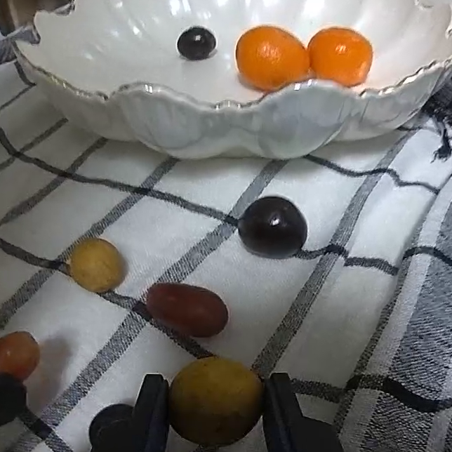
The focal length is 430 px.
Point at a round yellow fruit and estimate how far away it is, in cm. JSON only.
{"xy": [217, 399], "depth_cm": 11.1}
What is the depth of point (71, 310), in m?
0.177
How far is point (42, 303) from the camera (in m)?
0.181
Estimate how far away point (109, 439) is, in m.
0.091
